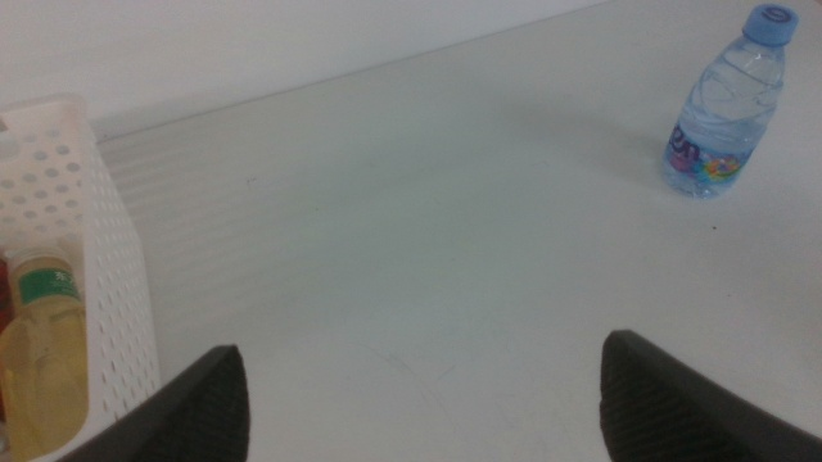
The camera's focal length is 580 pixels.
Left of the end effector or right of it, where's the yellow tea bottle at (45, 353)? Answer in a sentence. To bring the tool in line with the yellow tea bottle at (45, 353), nudge it left.
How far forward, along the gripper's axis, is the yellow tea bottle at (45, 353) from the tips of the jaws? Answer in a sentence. Moving straight along its axis, the tool tip reaches the level of the yellow tea bottle at (45, 353) after 8.1 inches.
